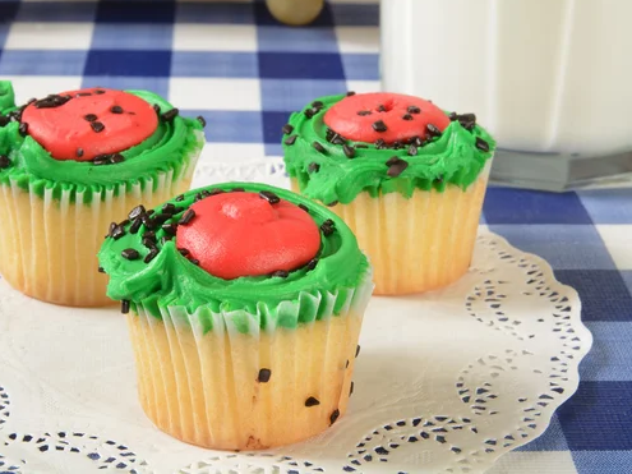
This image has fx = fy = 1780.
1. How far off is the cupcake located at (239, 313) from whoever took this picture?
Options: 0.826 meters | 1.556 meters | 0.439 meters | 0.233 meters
0.439 meters
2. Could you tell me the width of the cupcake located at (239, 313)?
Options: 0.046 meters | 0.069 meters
0.069 meters
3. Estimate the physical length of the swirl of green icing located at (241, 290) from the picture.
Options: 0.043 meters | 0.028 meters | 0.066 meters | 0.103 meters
0.066 meters
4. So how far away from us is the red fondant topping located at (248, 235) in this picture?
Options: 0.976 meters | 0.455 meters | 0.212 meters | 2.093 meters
0.455 meters
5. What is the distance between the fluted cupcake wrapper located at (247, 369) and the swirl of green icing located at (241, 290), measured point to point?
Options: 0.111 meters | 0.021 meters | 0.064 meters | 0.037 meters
0.021 meters
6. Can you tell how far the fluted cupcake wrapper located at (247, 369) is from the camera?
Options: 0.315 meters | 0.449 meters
0.449 meters
